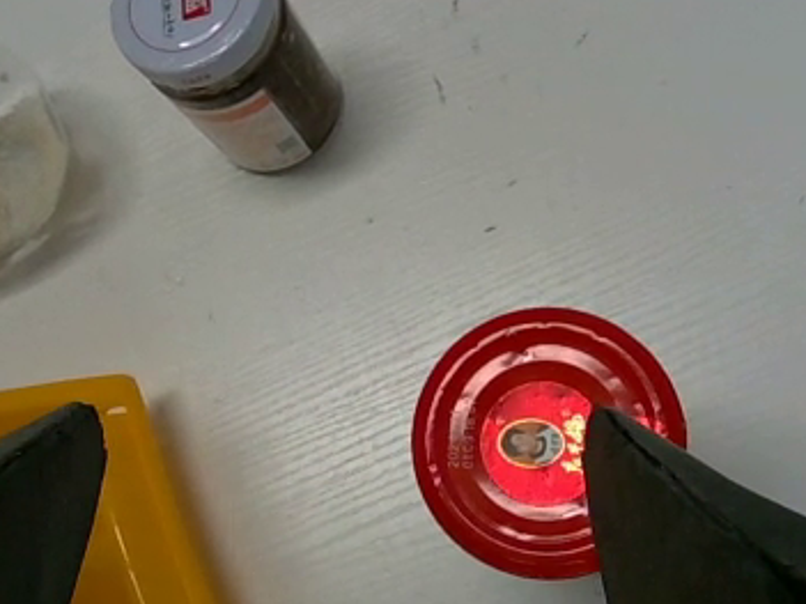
Exercise: find the lateral displacement from the fingertips to the red-lidded jar located at x=508, y=400. Answer: 0.038 m to the right.
left or right of the jaws: the silver-lidded jar located at x=207, y=26 Answer: Left.
How far ahead along the tool axis is the red-lidded jar located at x=508, y=400 from the TCP? Answer: 0.044 m.
